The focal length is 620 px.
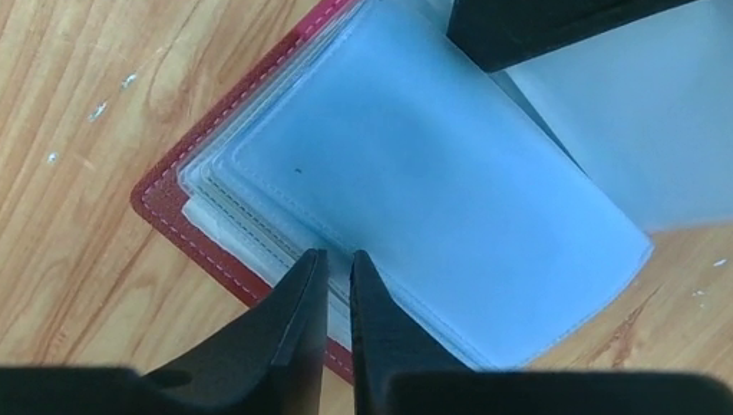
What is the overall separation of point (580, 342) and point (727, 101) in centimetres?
8.3

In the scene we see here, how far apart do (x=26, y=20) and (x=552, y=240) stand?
130 mm

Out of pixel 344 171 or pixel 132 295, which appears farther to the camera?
pixel 132 295

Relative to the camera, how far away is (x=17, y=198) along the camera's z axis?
0.150 meters

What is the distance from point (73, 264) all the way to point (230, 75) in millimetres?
65

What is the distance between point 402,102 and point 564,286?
61 mm

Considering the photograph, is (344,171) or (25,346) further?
(25,346)

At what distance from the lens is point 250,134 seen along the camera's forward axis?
0.449 feet

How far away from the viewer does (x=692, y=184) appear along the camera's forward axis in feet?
0.488

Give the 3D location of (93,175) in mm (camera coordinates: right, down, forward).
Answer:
(-67, -8, 149)

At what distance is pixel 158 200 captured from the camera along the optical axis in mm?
153

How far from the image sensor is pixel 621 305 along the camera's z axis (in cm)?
18.1

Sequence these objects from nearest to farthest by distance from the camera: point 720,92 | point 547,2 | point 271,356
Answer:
point 271,356 < point 547,2 < point 720,92

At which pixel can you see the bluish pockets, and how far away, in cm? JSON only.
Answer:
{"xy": [418, 170], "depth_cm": 13.9}

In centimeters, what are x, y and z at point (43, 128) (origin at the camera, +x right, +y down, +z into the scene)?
(-7.6, -1.9, 14.4)

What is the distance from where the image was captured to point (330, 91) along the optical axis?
5.20 inches

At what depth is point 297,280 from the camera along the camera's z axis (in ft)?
0.396

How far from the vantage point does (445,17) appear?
0.137 meters
